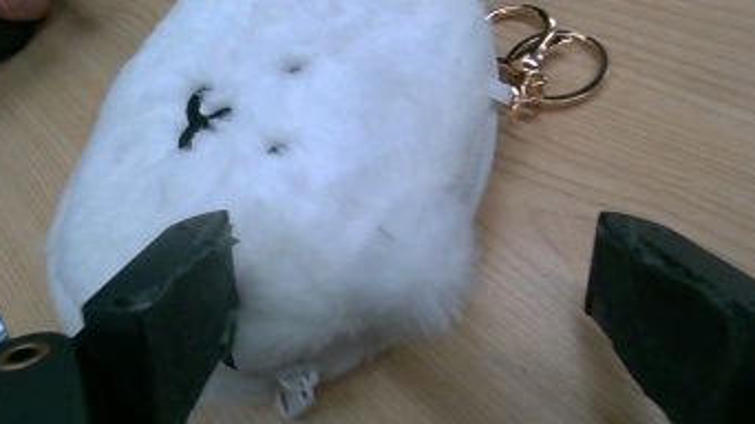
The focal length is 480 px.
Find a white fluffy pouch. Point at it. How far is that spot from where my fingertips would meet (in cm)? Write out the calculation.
Where the fingertips would meet: at (409, 248), depth ≈ 11.2 cm
White fluffy pouch: at (299, 113), depth ≈ 10.0 cm
Ahead = object depth - fingertip depth = 10.0 - 11.2 = -1.2 cm
Right of the fingertips ≈ -2.4 cm
Down from the fingertips ≈ -2.9 cm
Straight-line distance = sqrt(ahead^2 + right^2 + down^2) = sqrt((-1.2)^2 + (-2.4)^2 + (-2.9)^2) = 4.0 cm
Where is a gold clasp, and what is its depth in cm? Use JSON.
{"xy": [519, 65], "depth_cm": 14.5}
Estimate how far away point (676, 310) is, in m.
0.070
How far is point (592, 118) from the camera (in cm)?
13.4
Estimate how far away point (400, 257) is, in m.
0.096
